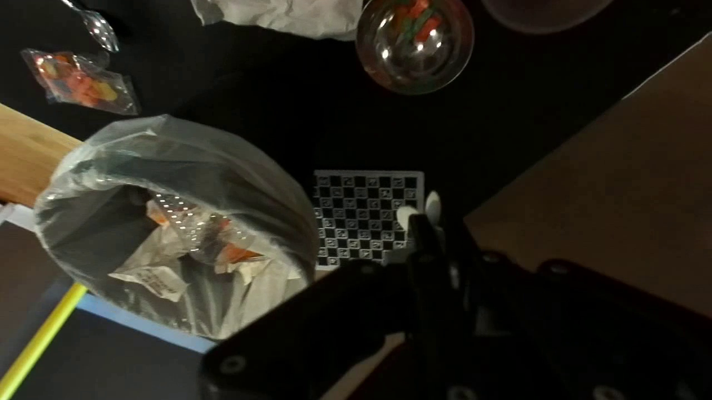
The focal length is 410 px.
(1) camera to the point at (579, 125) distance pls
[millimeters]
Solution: 541
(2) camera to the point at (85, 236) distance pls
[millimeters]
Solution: 445
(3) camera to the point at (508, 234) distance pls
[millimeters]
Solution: 589
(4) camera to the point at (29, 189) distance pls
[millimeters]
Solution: 2267
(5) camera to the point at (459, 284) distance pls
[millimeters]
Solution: 140
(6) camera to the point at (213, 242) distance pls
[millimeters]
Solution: 430
